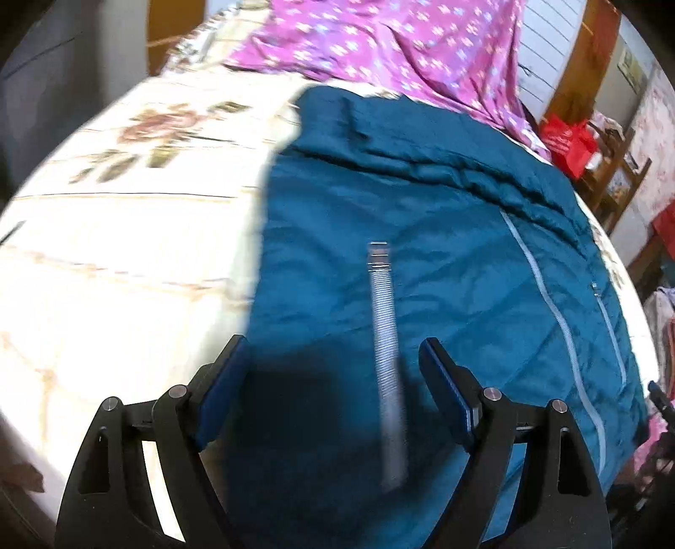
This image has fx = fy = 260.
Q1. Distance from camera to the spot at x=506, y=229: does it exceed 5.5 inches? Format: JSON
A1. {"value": true}

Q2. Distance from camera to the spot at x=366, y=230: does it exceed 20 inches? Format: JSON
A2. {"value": false}

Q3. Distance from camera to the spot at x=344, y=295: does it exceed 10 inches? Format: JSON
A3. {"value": false}

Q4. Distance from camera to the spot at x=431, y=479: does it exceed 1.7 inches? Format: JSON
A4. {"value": true}

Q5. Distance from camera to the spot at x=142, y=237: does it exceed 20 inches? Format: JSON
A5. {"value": false}

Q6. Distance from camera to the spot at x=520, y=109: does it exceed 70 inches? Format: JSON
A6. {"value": false}

